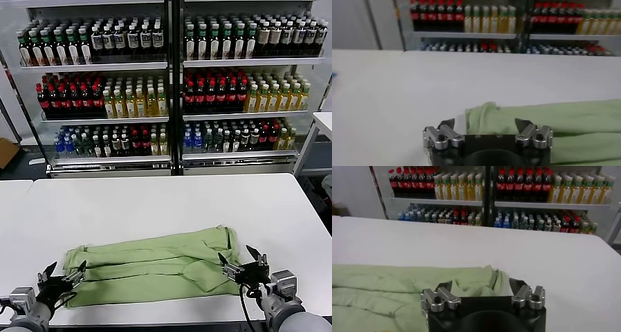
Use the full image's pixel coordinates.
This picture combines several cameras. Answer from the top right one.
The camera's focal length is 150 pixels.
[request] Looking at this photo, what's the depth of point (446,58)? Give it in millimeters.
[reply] 550 mm.
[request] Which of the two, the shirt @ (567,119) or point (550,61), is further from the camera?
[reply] Point (550,61).
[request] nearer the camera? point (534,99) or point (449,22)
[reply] Point (534,99).
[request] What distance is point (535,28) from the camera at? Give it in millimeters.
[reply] 1258 mm.
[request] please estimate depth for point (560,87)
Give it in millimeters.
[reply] 407 mm.
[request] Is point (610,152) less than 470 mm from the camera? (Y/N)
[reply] Y.
